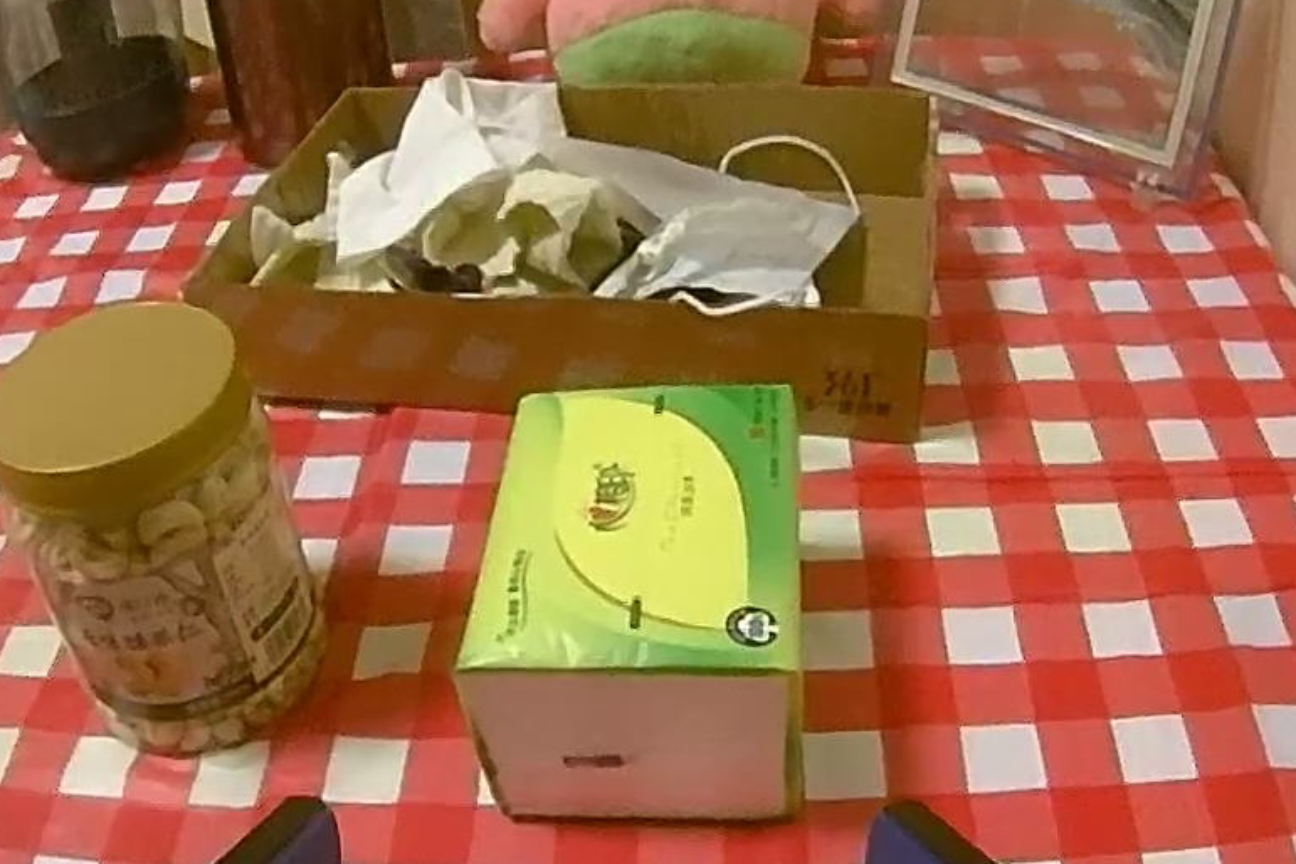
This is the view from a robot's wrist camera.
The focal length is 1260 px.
If this photo were printed on thin paper, held up to a light and viewed from the back, on which side would the shallow cardboard box located at x=893, y=353 be: right or left?
A. left
B. right
Answer: A
If the gold lid is the target, which direction of camera turn would worsen the aim, right or left?
A. right
B. left
Answer: A
For an arm entering from the left edge of the camera's view, which of the green tissue pack or the gold lid is first in line?
A. the green tissue pack
B. the gold lid
Answer: B
